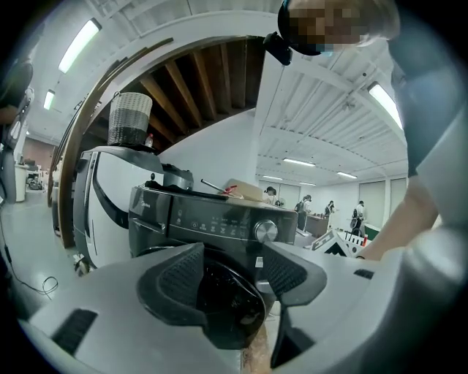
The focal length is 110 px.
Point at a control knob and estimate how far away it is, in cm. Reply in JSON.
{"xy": [265, 231], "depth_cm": 27.9}
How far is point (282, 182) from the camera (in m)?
5.839
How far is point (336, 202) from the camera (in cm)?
465.5
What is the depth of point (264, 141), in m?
3.125
